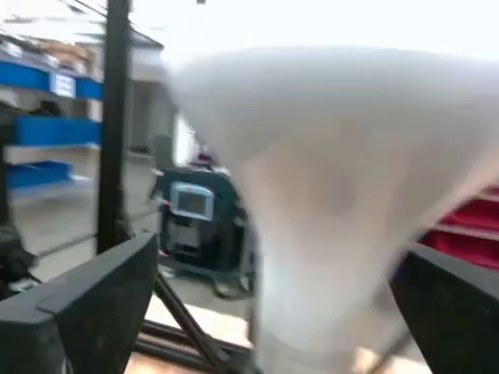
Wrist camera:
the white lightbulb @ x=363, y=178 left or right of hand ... Right.
